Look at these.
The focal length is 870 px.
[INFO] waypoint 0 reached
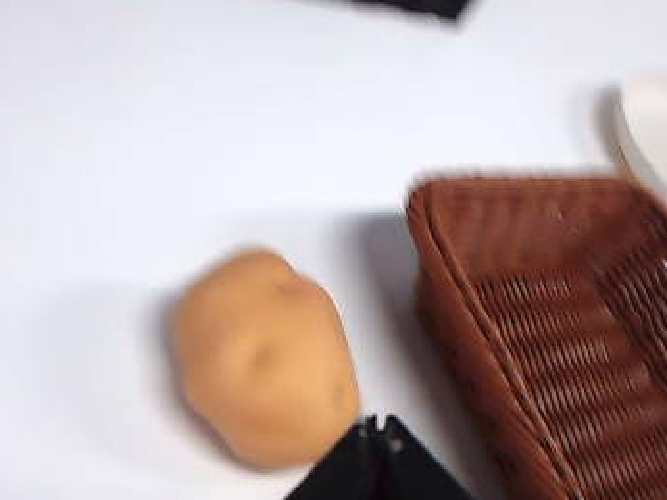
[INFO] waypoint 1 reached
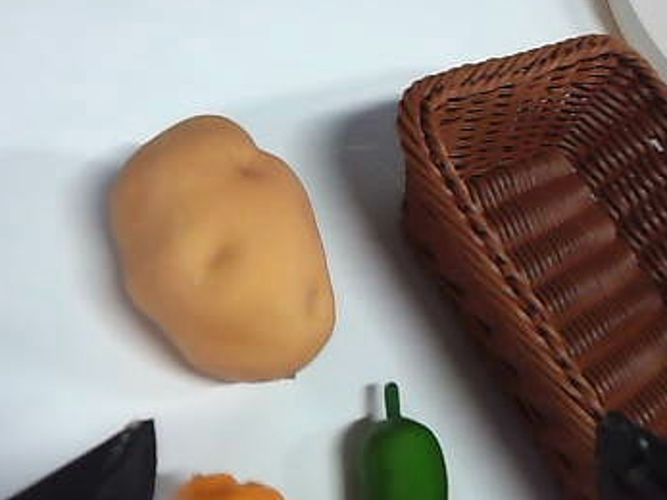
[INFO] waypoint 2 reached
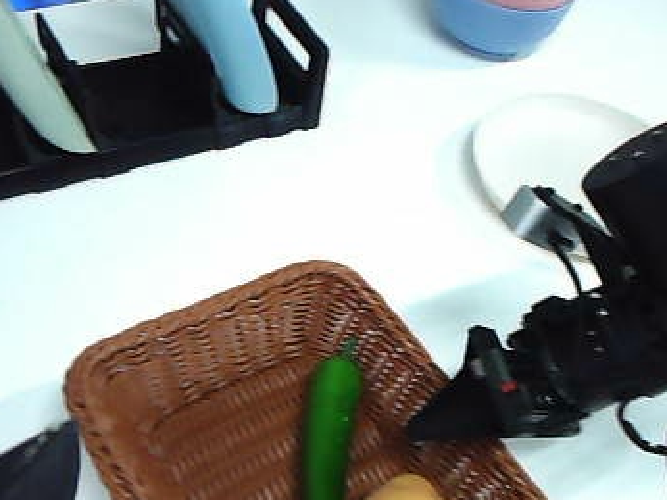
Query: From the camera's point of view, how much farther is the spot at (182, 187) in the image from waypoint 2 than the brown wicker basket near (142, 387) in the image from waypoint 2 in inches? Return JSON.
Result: {"estimate_in": 6.7}
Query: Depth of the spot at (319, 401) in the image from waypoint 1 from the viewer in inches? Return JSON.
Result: {"estimate_in": 13.1}
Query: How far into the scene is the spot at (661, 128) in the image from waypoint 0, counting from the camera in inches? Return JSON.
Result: {"estimate_in": 27.7}
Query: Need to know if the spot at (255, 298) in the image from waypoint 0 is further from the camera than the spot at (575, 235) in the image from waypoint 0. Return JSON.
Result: {"estimate": false}
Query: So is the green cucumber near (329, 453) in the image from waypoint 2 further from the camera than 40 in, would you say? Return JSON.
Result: {"estimate": false}
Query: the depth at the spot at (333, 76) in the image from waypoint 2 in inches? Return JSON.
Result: {"estimate_in": 32.7}
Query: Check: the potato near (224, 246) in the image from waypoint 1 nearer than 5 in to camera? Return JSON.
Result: {"estimate": false}
